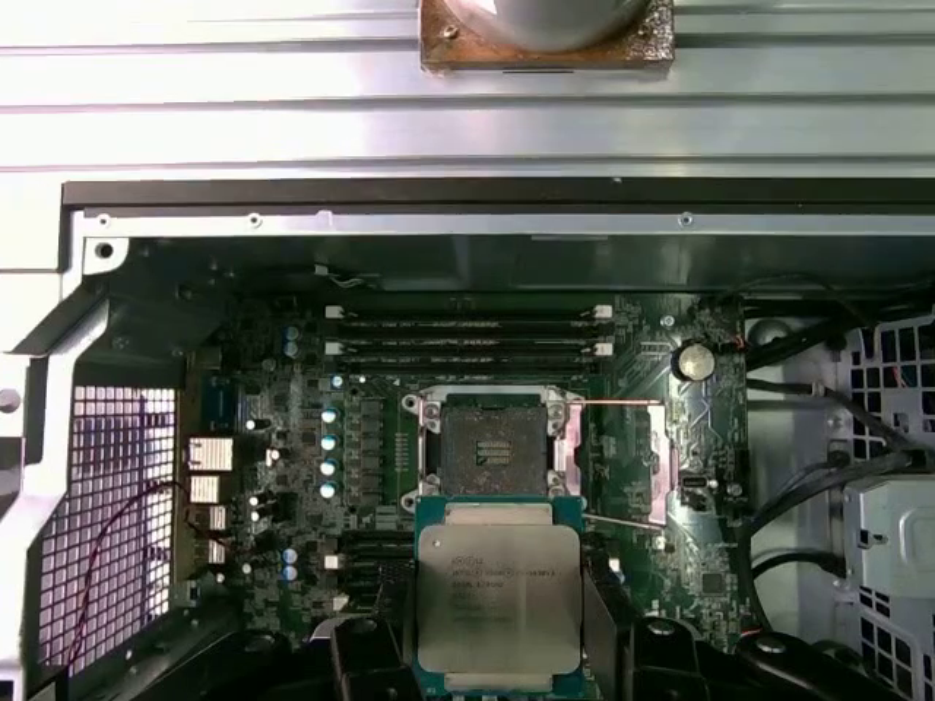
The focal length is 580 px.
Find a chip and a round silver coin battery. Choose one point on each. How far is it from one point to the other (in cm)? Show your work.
Chip: at (500, 596), depth ≈ 15.1 cm
Round silver coin battery: at (690, 361), depth ≈ 32.2 cm
Gap in the image plane ≈ 13.1 cm
Depth gap = 32.2 - 15.1 = 17.1 cm
Total distance = √(gap in the image plane² + depth gap²) = √(13.1² + 17.1²) = 21.5 cm
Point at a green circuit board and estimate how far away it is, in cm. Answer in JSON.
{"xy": [265, 484], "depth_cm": 32.8}
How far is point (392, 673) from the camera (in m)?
0.092
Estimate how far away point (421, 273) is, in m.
0.306
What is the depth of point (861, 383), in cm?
32.2
